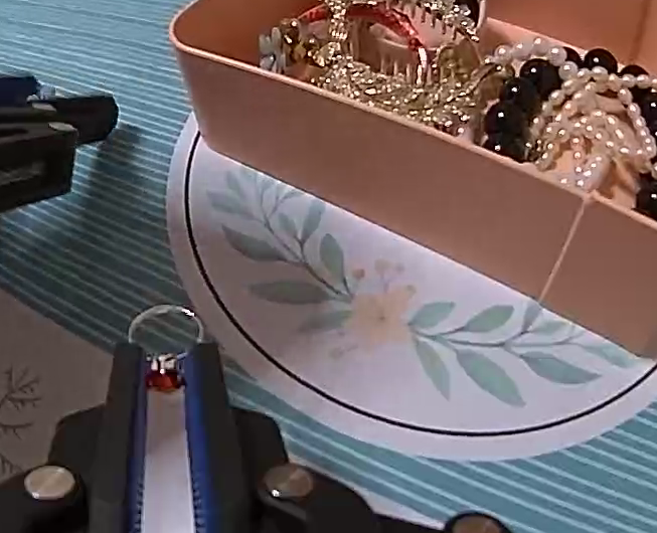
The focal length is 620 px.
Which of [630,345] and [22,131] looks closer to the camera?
[22,131]

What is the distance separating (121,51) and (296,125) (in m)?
0.126

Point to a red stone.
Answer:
(163, 323)

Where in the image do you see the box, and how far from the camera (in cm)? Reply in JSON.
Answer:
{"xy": [362, 154], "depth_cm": 17.3}

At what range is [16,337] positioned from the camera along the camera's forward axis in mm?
175

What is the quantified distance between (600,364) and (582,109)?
0.090 m

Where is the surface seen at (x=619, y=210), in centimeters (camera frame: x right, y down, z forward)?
(7.0, -1.1, 13.4)

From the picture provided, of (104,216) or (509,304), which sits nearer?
(509,304)

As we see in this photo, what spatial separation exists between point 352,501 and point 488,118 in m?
0.155

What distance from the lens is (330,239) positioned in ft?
0.634

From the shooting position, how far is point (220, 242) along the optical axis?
0.194 meters

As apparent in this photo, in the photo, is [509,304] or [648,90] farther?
[648,90]

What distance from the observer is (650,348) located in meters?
0.167

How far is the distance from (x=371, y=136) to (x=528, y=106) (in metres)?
0.077

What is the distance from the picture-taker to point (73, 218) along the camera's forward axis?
7.96 inches

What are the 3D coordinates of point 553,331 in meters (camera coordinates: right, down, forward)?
(0.067, 0.020, 0.173)

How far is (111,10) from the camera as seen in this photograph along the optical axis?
0.277 meters

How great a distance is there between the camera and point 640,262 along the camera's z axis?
0.142 metres

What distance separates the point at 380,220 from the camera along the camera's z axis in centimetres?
19.2
